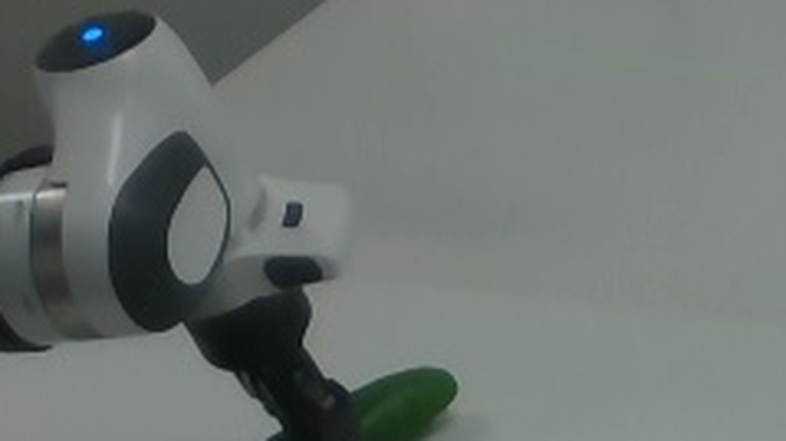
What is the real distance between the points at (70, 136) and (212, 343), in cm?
18.9
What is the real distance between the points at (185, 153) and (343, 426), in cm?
23.1
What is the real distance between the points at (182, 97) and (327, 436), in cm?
24.3
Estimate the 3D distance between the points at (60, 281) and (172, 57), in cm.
14.2
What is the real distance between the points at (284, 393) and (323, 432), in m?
0.039
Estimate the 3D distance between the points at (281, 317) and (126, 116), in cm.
18.8
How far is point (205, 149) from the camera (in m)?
1.103
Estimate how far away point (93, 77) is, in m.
1.050
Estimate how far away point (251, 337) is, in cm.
119.0
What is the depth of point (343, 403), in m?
1.214
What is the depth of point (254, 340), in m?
1.192
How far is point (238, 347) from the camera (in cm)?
119.3
